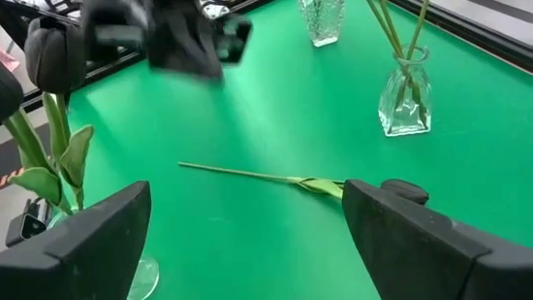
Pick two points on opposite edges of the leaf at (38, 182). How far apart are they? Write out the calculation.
Physical size ≈ 1.4 cm
Edge pixels: (34, 191), (45, 169)
Apparent size = √((45 − 34)² + (191 − 169)²) = 25 px
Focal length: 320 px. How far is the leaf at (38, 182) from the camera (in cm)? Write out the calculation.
Distance = focal length × physical size ÷ apparent size = 320 × 1.4 ÷ 25 = 17.9 cm
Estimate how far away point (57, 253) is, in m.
0.058
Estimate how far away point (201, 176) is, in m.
0.493
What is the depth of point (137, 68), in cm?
79.1
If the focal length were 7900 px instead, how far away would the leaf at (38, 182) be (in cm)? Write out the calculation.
Distance = focal length × physical size ÷ apparent size = 7900 × 1.4 ÷ 25 = 442.4 cm
